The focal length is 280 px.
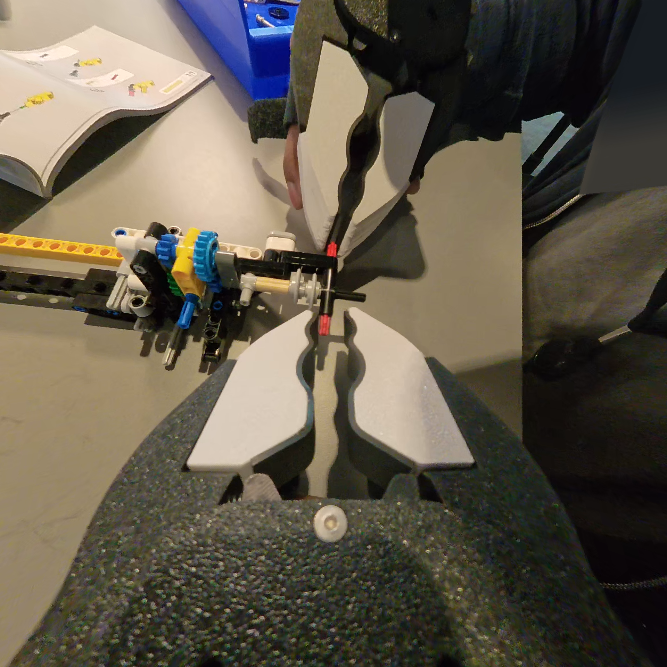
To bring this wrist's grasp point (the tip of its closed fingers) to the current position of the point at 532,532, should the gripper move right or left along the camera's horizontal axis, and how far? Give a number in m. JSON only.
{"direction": "right", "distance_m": 0.038}

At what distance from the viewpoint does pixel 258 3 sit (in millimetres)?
336

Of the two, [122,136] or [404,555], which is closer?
[404,555]

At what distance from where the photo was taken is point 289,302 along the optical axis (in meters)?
0.180

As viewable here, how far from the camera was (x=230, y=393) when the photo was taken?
8.2 centimetres

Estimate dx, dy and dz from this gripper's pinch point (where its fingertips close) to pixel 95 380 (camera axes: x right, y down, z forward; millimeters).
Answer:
(-122, 34, 0)

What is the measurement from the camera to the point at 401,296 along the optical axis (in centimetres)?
19.3

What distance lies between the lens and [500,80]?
0.823ft

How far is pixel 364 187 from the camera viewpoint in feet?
0.483

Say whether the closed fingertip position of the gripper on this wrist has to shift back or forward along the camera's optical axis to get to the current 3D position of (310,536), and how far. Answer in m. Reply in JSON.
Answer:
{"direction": "back", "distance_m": 0.096}

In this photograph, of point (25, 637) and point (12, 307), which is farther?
point (12, 307)

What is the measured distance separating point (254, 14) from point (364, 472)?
486 mm

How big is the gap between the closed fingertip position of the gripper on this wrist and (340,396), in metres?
0.048

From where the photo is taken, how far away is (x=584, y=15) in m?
0.231

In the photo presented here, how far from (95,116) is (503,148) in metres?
0.354

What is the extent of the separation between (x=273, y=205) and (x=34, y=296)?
154mm

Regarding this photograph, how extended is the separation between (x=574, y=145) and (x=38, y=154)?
406mm

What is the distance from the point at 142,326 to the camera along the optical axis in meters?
0.149

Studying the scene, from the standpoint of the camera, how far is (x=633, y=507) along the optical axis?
169 mm

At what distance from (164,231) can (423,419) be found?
13.1 cm

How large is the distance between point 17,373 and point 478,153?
38.7 centimetres

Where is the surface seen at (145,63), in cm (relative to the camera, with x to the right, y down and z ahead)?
(-17.3, -24.8, 25.7)

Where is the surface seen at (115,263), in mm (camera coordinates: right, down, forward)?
(-115, -37, 147)

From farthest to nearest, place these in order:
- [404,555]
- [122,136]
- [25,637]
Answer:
[122,136], [25,637], [404,555]

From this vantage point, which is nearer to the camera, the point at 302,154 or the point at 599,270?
the point at 302,154

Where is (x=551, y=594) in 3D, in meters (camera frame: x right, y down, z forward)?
(0.033, 0.039, 0.042)

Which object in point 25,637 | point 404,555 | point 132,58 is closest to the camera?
point 404,555
